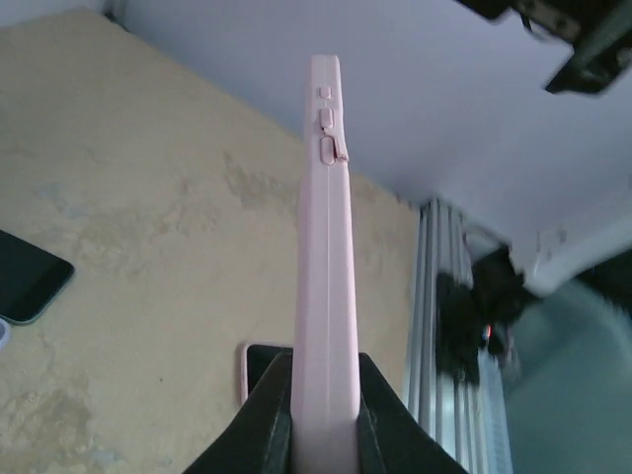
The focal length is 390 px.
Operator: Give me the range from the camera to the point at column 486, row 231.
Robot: 859 millimeters
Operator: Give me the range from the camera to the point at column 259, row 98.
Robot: 762 millimeters
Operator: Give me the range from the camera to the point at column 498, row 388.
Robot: 567 millimeters
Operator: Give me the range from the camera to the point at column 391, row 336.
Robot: 529 millimeters
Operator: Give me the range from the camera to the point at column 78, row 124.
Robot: 489 millimeters
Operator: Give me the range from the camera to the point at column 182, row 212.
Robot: 484 millimeters
